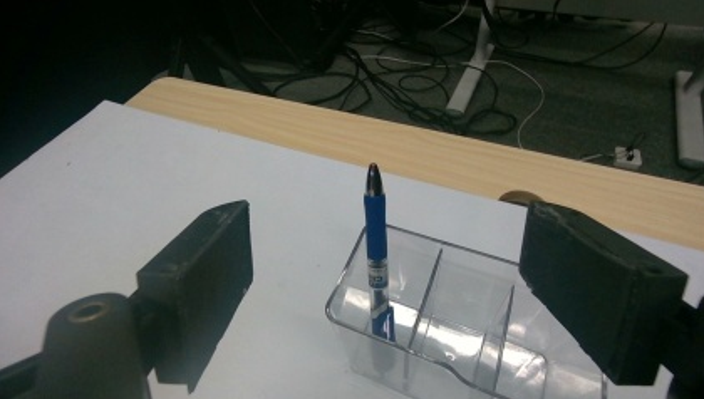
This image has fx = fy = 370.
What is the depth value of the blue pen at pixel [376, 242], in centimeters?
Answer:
19.8 cm
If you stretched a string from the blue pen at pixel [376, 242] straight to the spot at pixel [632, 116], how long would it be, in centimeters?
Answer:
152.9 cm
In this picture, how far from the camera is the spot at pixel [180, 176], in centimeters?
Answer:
39.5 cm
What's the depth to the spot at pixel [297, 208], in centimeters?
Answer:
35.2 cm
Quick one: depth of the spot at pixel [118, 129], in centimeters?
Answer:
45.9 cm
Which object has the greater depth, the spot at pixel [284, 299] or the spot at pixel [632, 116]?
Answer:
the spot at pixel [632, 116]
